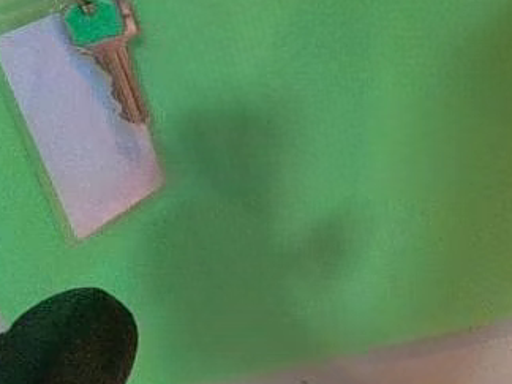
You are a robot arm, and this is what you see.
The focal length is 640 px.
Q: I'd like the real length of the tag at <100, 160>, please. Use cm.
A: 7.9 cm
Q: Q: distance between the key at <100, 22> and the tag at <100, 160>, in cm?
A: 5.1 cm
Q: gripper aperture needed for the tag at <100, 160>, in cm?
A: 3.6 cm
